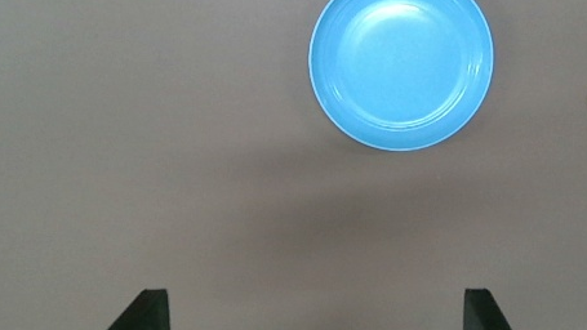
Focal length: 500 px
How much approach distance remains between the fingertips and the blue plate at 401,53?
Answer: 15.7 inches.
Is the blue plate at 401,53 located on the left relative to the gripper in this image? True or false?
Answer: False.
